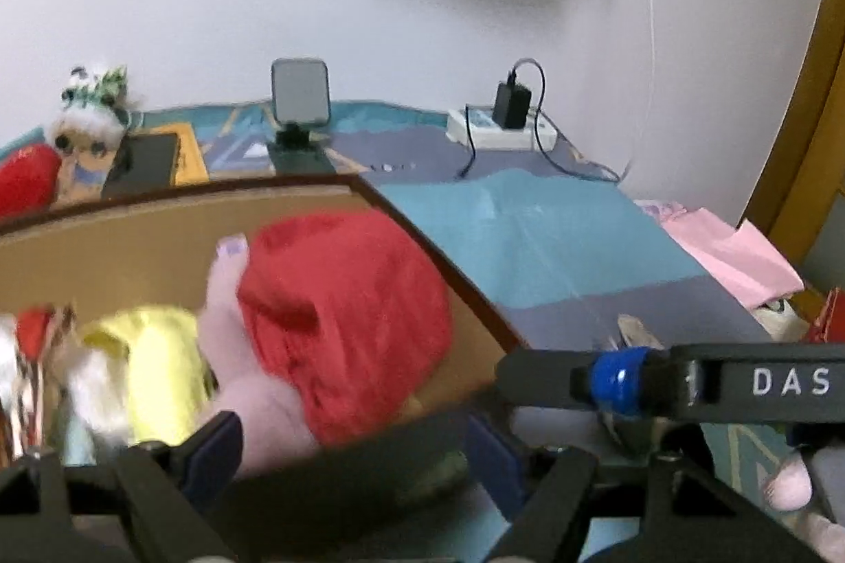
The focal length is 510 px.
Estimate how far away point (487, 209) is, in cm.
53.9
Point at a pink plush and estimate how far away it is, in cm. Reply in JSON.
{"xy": [265, 403], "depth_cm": 24.6}
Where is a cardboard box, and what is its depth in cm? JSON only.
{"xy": [105, 257], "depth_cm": 30.3}
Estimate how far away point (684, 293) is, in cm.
48.5
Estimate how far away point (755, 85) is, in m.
0.89
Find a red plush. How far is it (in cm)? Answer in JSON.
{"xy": [345, 309], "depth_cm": 22.6}
